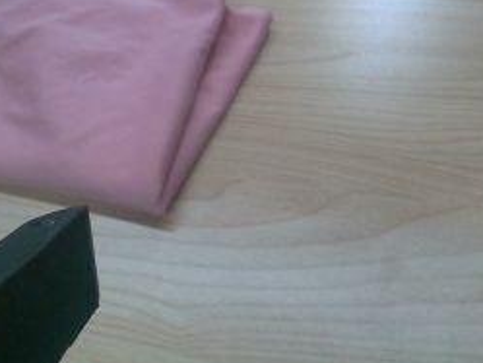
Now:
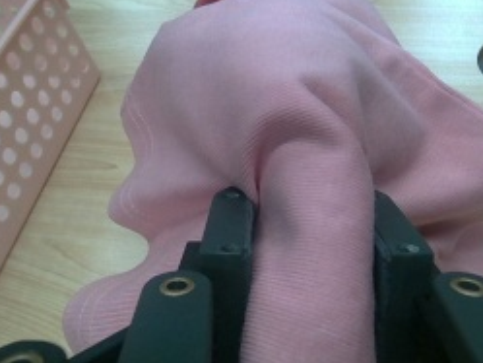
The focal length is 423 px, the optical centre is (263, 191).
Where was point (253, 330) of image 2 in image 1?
out of view
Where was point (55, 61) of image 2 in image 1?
out of view
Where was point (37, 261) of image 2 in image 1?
out of view
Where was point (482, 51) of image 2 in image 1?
out of view
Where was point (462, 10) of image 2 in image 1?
out of view
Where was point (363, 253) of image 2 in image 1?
out of view
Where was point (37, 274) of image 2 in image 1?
out of view
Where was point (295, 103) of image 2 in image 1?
out of view
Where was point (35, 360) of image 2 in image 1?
on the gripper
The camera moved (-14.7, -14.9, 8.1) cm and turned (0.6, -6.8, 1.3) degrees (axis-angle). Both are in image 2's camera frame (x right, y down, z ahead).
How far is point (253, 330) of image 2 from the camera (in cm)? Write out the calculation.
Same point in image 1: out of view, so can't triangulate
Depth by eye ≈ 7.1 cm
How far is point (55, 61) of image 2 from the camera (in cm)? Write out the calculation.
Same point in image 1: out of view, so can't triangulate
Depth by eye ≈ 27.2 cm
